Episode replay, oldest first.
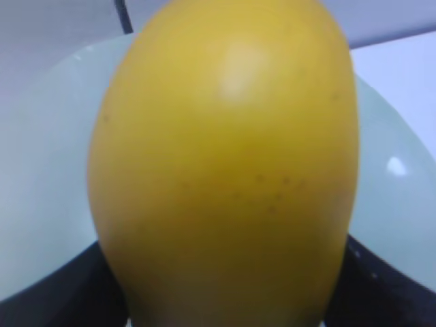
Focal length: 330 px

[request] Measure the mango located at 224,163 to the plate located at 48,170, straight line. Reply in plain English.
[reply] The direct distance between the mango located at 224,163 and the plate located at 48,170 works out to 12 centimetres.
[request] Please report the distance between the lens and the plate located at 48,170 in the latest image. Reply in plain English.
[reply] The camera is separated from the plate located at 48,170 in the latest image by 15 centimetres.
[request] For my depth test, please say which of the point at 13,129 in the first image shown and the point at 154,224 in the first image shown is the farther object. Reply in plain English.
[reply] Of the point at 13,129 in the first image shown and the point at 154,224 in the first image shown, the one farther from the camera is the point at 13,129 in the first image shown.
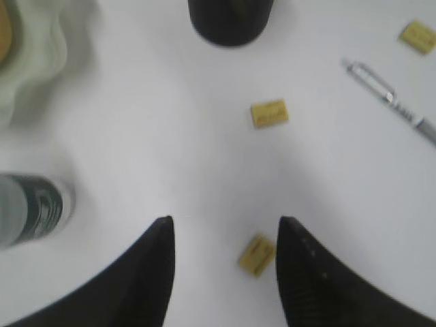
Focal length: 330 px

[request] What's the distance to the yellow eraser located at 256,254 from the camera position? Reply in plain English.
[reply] Seen from the camera, the yellow eraser located at 256,254 lies at a depth of 29 centimetres.
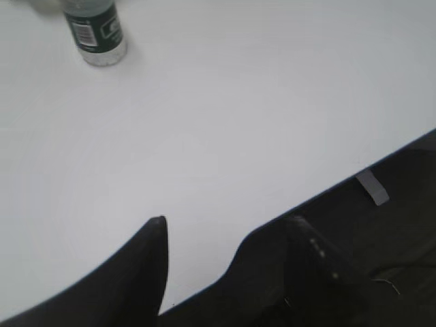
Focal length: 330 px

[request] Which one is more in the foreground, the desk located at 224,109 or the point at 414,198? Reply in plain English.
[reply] Of the desk located at 224,109 and the point at 414,198, the one in front from the camera's view is the desk located at 224,109.
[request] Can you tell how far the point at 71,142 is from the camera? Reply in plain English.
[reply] The depth of the point at 71,142 is 36 centimetres.
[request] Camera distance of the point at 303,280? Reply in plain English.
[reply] The estimated depth of the point at 303,280 from the camera is 10 centimetres.
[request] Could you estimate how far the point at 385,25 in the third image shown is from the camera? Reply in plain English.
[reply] The distance between the lens and the point at 385,25 in the third image shown is 49 centimetres.
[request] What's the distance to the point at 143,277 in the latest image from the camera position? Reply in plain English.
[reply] The depth of the point at 143,277 in the latest image is 9 centimetres.
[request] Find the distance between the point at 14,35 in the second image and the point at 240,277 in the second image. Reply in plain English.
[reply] Measured in 3D, the distance from the point at 14,35 in the second image to the point at 240,277 in the second image is 30 centimetres.
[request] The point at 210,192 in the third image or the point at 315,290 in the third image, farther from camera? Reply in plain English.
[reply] When the point at 210,192 in the third image and the point at 315,290 in the third image are compared by camera distance, the farther is the point at 210,192 in the third image.
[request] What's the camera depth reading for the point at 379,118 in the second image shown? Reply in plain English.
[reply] The camera is separated from the point at 379,118 in the second image shown by 31 centimetres.
